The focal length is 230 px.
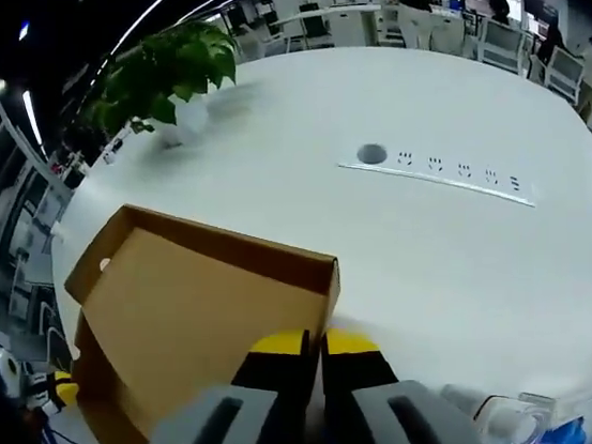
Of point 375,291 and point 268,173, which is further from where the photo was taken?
point 268,173

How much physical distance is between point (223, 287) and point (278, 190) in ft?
0.530

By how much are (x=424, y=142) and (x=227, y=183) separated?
0.300 metres

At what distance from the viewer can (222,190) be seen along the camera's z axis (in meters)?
0.332

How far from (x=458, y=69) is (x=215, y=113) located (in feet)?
2.193

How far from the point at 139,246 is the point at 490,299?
390mm

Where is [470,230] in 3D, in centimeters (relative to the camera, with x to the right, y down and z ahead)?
(18.6, 0.8, 18.9)

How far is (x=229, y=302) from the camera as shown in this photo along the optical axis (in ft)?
0.514

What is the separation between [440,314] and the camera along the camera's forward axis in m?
0.160

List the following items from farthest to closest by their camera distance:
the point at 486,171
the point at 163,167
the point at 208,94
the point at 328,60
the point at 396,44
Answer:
the point at 396,44
the point at 208,94
the point at 328,60
the point at 163,167
the point at 486,171

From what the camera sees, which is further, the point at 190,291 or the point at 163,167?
the point at 163,167

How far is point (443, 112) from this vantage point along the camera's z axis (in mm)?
295

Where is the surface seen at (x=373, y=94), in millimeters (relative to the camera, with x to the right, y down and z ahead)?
(143, -249, 368)

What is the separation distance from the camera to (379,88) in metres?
0.378

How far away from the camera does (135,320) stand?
6.21 inches

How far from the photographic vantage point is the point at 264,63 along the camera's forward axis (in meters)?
0.689

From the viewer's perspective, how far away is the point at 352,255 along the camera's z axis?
21.9 cm

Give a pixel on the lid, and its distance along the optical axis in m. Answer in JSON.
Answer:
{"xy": [195, 309], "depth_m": 0.158}
